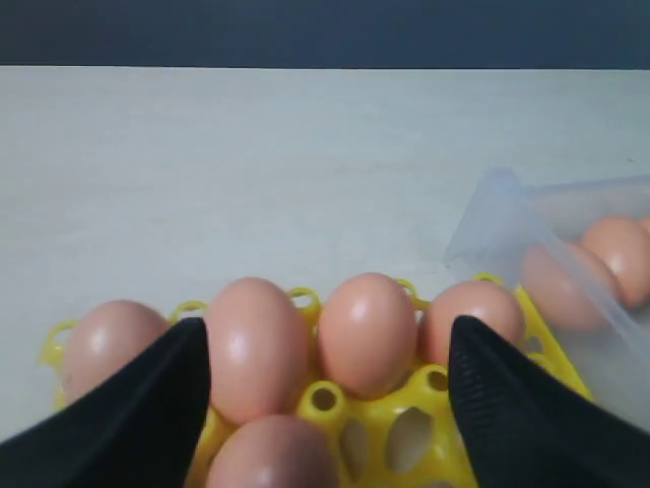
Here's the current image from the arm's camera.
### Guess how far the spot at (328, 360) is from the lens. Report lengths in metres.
Roughly 0.196 metres.

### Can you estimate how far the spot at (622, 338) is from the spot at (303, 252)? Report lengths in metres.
Roughly 0.174 metres.

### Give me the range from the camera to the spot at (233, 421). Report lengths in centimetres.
Roughly 17.7 centimetres.

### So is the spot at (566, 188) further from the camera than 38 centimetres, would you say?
No.

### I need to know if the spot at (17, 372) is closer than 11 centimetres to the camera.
No.

